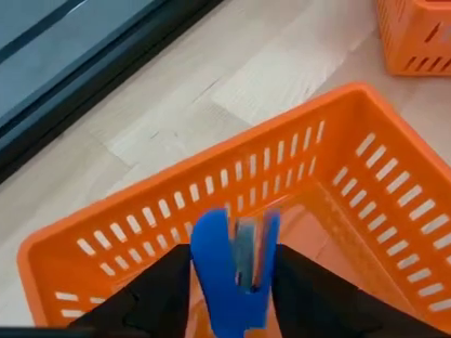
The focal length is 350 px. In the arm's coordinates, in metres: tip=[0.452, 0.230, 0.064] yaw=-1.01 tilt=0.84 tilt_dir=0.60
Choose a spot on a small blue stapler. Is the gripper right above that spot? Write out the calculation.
Small blue stapler: at (234, 275)
Spot straight below the gripper: (229, 259)
Gap right in the picture ~ 0.000 m
Gap up in the picture ~ -0.007 m
Picture right, in the arm's axes = (cos(yaw), sin(yaw)) = (cos(-1.01), sin(-1.01)) = (0.532, -0.847)
Picture up, in the arm's axes = (-sin(yaw), cos(yaw)) = (0.847, 0.532)
Move = gap right * picture right + gap up * picture up = 0.000 * (0.532, -0.847) + (-0.007) * (0.847, 0.532) = (-0.006, -0.004) m
Target = tip + move = (0.452, 0.230) + (-0.006, -0.004) = (0.446, 0.226) m
Length of the move = sqrt((-0.006)**2 + (-0.004)**2) = 0.007 m
Lined up (within 0.02 m)? 0.007 < 0.02, so yes
